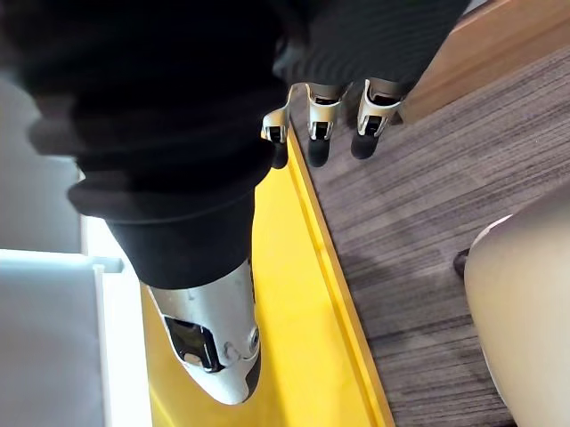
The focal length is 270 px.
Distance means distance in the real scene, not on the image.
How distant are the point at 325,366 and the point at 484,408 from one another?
30.8 centimetres

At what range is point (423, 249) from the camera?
0.544m

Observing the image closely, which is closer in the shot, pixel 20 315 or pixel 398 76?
pixel 398 76

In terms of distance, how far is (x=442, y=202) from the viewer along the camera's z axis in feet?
1.781

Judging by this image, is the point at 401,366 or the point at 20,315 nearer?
the point at 401,366

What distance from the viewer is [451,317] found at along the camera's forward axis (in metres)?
0.502

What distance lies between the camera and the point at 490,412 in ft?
1.474

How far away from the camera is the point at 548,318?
12.6 centimetres

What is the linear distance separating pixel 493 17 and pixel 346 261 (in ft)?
1.604

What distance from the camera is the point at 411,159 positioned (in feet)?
1.921

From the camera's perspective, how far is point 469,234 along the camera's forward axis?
1.676 feet

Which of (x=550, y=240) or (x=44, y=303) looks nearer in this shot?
(x=550, y=240)

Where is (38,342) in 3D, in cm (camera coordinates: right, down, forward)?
(-64.7, 32.2, 72.5)

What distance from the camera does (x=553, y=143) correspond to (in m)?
0.473

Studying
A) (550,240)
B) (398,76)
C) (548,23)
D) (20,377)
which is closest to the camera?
(398,76)

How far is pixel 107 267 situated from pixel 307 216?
0.834m

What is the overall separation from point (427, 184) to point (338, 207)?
189 mm

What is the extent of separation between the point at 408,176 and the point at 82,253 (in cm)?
101.2

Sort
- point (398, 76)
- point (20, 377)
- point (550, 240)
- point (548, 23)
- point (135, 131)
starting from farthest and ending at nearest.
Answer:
point (20, 377) > point (548, 23) > point (550, 240) > point (398, 76) > point (135, 131)

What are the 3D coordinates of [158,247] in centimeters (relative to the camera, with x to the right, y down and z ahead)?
(-2.8, 0.6, 6.2)

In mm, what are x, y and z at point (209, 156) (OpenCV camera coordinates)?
(-14, -14, 57)

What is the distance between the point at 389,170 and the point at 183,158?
0.622 metres

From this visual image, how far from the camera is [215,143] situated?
56 millimetres
